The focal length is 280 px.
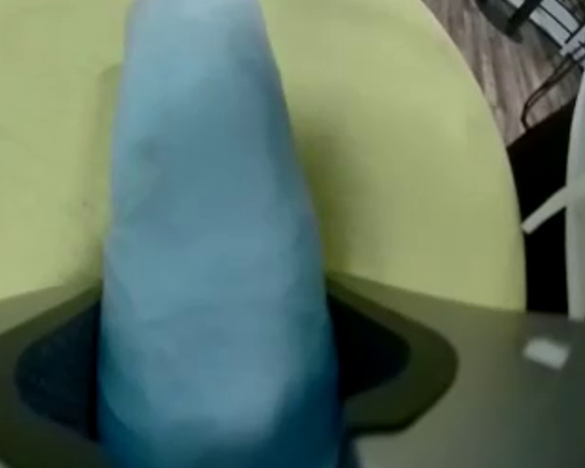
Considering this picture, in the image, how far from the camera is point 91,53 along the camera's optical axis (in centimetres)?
11.3

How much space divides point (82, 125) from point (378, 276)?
0.16 m

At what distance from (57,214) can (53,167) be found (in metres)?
0.02

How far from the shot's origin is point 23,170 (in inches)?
3.66

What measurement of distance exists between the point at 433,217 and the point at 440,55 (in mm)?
151

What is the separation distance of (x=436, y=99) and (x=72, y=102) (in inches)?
9.40

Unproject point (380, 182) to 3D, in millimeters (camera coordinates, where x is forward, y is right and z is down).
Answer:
(157, 48, -26)

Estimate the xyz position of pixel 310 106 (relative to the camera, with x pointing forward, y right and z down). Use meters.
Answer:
(0.153, 0.013, -0.070)

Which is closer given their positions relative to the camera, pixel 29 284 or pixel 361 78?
pixel 29 284

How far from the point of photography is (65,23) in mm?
109

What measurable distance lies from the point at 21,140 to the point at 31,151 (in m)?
0.01

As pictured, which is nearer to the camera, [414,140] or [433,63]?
[414,140]

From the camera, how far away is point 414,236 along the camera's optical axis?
15.6 cm

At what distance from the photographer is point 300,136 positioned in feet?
0.48

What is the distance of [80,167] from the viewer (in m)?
0.10

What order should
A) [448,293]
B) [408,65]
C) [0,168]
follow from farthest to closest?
[408,65] > [448,293] > [0,168]

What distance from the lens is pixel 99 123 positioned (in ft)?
0.36

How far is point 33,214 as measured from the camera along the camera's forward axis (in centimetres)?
9.3

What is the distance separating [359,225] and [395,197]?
29 millimetres

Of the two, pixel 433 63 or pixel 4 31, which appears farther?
pixel 433 63

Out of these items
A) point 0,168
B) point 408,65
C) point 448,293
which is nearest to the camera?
point 0,168

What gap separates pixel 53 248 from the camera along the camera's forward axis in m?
0.10

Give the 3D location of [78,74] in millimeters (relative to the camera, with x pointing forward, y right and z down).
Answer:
(109, -116, -83)
